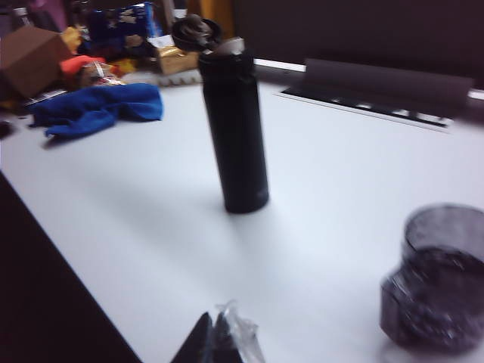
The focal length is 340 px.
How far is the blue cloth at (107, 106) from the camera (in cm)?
80.3
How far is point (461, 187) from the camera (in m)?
0.442
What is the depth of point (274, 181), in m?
0.507
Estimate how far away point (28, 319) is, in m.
1.292
